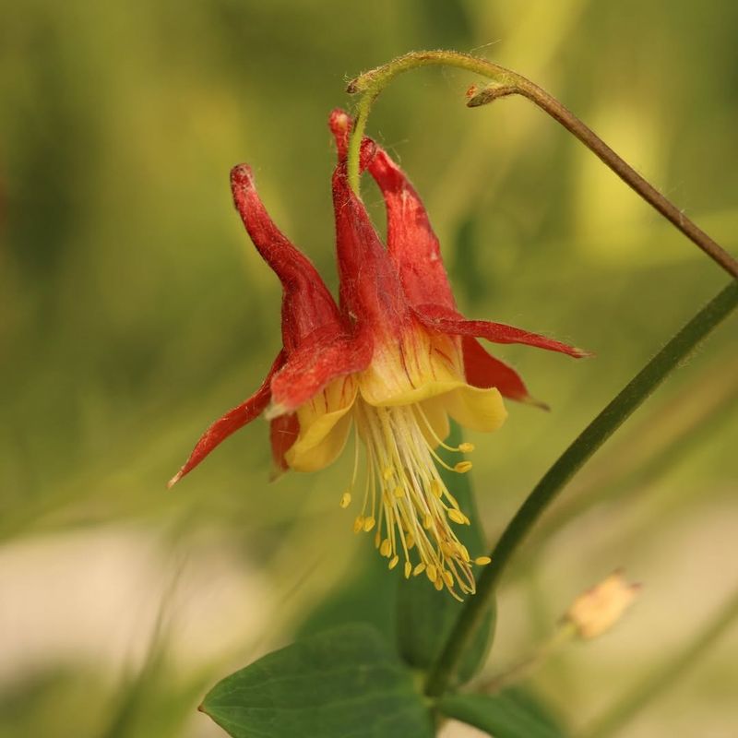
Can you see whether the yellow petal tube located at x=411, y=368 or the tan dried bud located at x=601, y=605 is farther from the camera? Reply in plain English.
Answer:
Looking at the yellow petal tube located at x=411, y=368 and the tan dried bud located at x=601, y=605, the one further back is the tan dried bud.
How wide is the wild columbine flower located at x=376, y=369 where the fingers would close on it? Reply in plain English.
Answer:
Edge to edge, the wild columbine flower located at x=376, y=369 spans 1.3 in.
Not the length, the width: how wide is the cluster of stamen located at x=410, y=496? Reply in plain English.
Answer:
The width of the cluster of stamen located at x=410, y=496 is 0.4 in.
